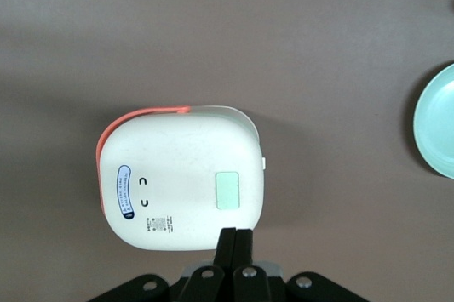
the pale green button at pixel (227, 179) observed depth ... 366 mm
the pale green button at pixel (227, 179) - width ... 25 mm
